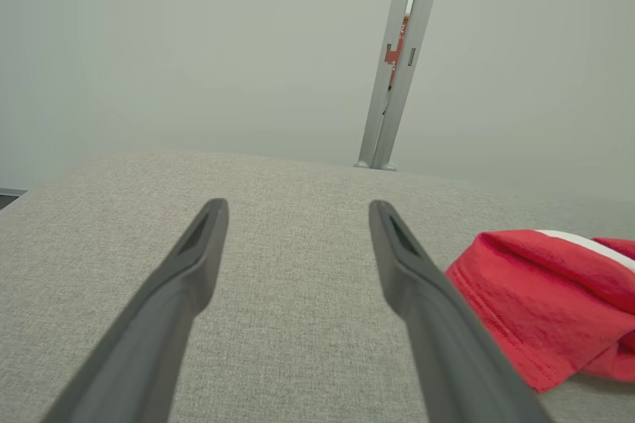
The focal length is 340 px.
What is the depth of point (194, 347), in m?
0.215
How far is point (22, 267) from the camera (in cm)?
26.5
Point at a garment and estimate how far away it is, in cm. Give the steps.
Location: (582, 301)
Opposite edges: (590, 239), (590, 373)
Apparent size = 373 - 239 = 134 px
Real size ~ 8.7 cm
Distance from the camera = focal length * real size / apparent size = 340 * 8.7 / 134 = 22.1 cm
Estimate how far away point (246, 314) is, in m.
0.238
